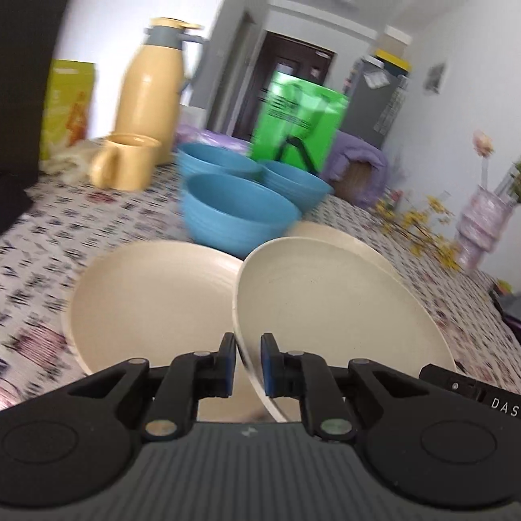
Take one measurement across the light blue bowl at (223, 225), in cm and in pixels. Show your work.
Actual span ~ 11.9 cm
Opposite edges: (182, 197), (283, 232)
Span in pixels = sqrt((283 - 182)**2 + (232 - 197)**2) = 107 px
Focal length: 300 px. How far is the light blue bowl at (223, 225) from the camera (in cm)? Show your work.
Depth = focal length * actual span / span in pixels = 300 * 11.9 / 107 = 33.4 cm
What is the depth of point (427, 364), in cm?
19.9
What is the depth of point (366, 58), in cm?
247.4
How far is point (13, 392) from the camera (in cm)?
14.5
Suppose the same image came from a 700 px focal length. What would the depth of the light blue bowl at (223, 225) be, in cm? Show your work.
Depth = focal length * actual span / span in pixels = 700 * 11.9 / 107 = 77.9 cm
